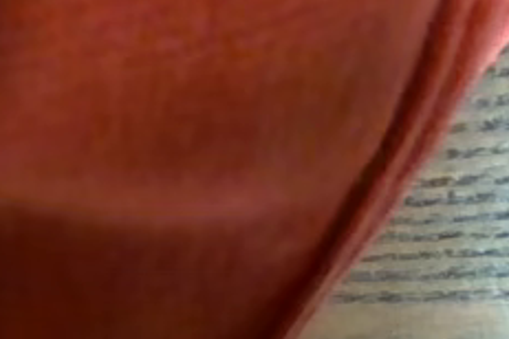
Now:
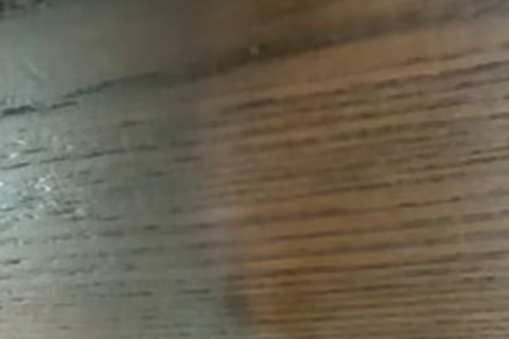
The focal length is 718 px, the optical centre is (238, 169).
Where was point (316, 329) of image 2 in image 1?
out of view
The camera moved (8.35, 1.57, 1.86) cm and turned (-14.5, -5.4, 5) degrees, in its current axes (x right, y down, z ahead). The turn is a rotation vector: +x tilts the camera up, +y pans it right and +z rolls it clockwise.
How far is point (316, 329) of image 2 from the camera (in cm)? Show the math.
In image 1: out of view, so can't triangulate
Depth by eye ~ 9.1 cm
